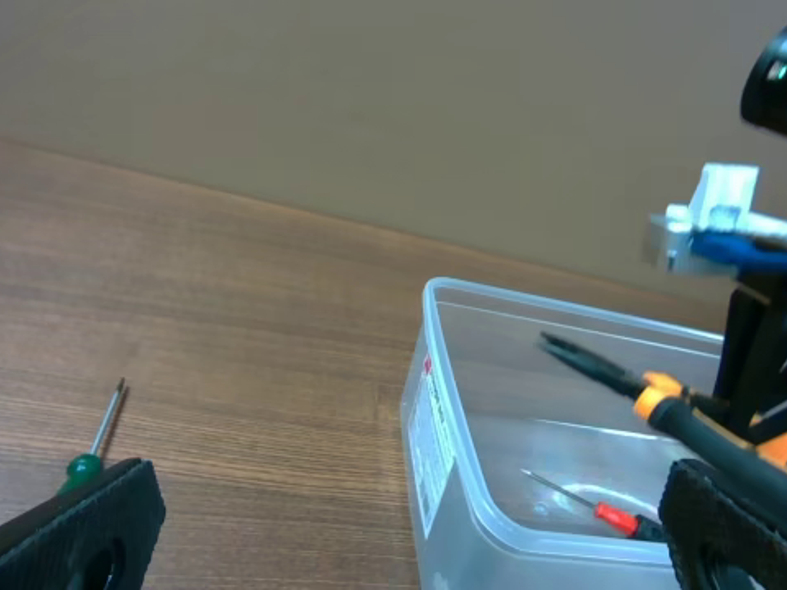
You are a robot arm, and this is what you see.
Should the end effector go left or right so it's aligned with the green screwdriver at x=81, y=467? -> Left.
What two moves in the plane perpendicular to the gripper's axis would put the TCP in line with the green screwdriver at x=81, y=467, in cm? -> Left: 16 centimetres, down: 11 centimetres.
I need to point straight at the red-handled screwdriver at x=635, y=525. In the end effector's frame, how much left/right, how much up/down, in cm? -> Right: 14 centimetres, down: 20 centimetres.
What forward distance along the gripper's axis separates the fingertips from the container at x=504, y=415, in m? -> Approx. 0.24 metres.
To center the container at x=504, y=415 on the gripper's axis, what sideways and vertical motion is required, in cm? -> Right: 7 centimetres, down: 18 centimetres.
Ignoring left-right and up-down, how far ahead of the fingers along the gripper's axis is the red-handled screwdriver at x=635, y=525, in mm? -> Approx. 165 millimetres.
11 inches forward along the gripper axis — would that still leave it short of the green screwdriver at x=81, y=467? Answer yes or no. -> No.
